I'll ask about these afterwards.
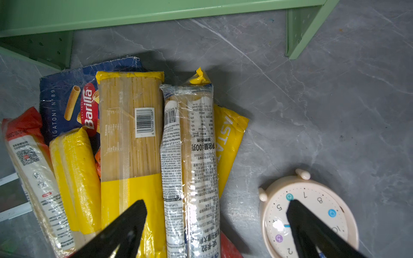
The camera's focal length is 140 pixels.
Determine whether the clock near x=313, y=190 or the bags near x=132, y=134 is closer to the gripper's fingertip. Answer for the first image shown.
The bags
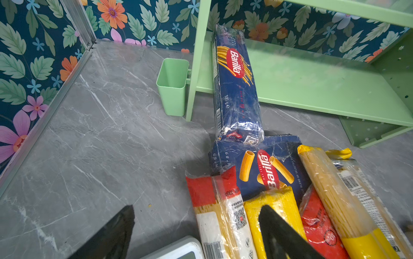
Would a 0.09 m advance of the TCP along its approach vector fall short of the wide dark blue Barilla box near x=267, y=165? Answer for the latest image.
Yes
